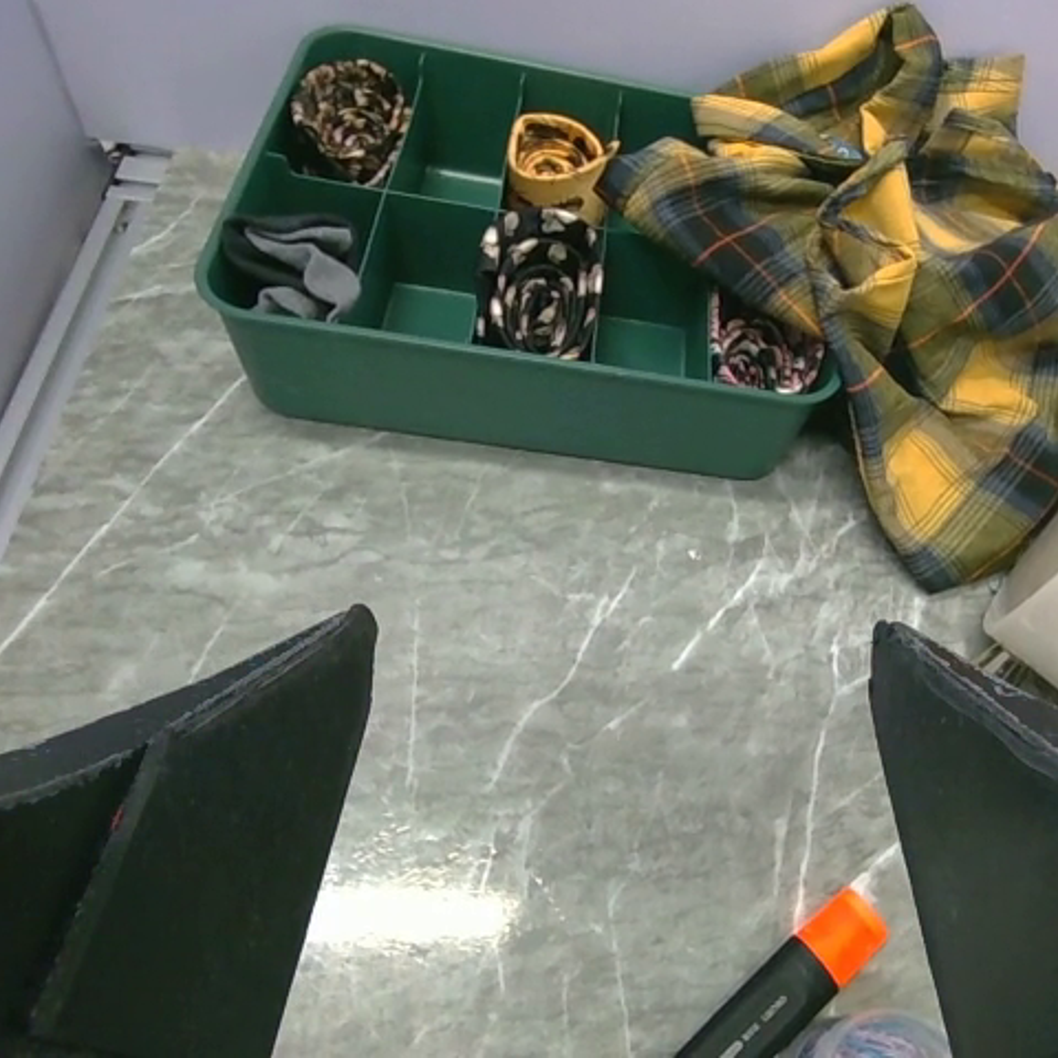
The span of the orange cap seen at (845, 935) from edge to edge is 0.031 m.
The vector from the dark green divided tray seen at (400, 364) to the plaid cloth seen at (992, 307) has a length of 0.302 m.
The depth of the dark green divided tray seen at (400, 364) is 0.403 m.
